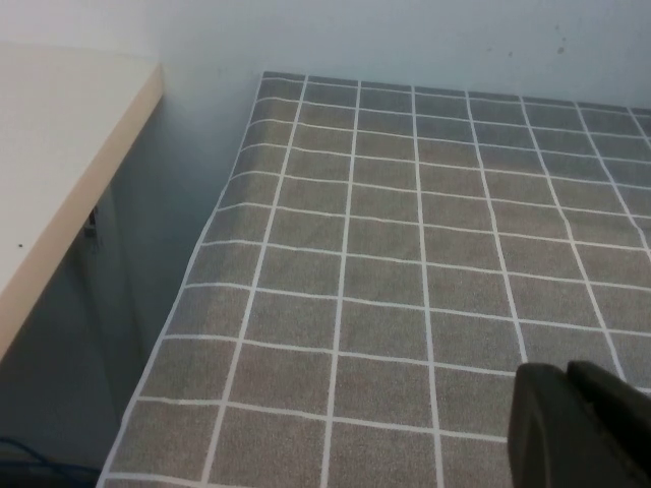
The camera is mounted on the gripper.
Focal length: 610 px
- lens-to-surface at (402,357) distance: 31.6 cm.
- 3D distance between the surface at (145,298) and the surface at (402,357): 52.5 cm.
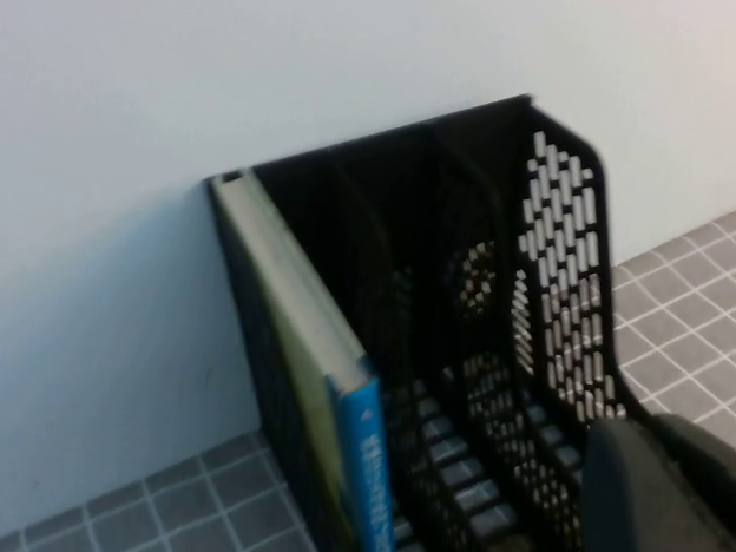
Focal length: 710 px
- lens-to-surface at (51,455) distance: 53.2 cm.
- 3D distance between the surface at (683,314) and the surface at (104,28): 66.5 cm.
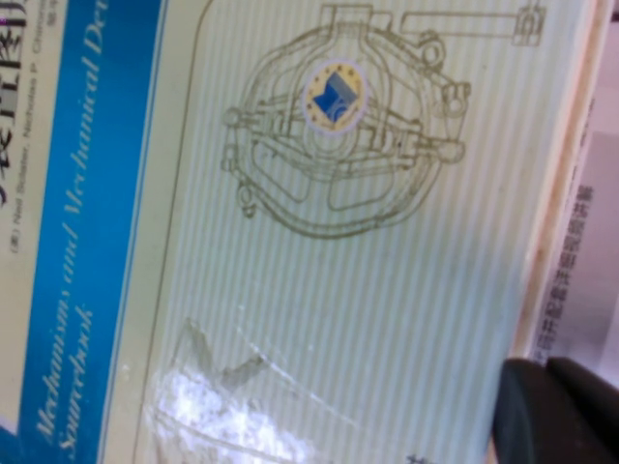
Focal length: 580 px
- lens-to-surface at (614,333) distance: 13.7 cm.
- 3D distance between the surface at (471,408) and the surface at (614,333): 4.3 cm.
